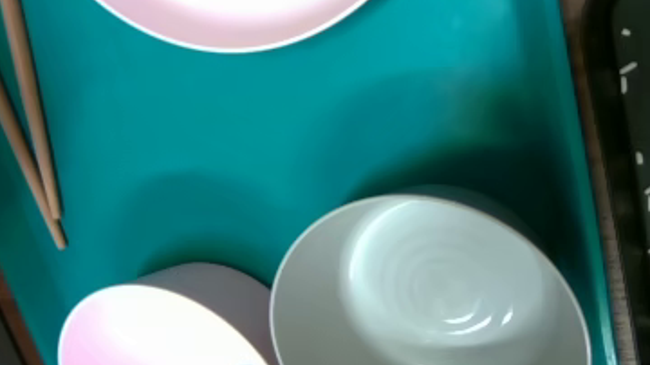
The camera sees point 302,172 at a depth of 10 in.
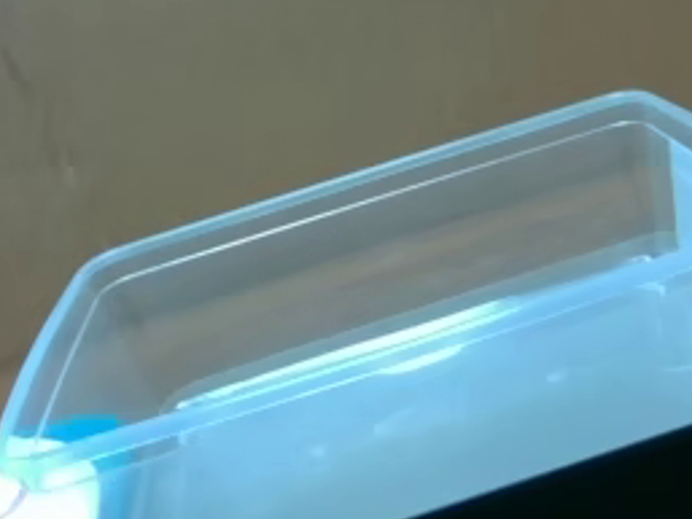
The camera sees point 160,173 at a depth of 24 in.
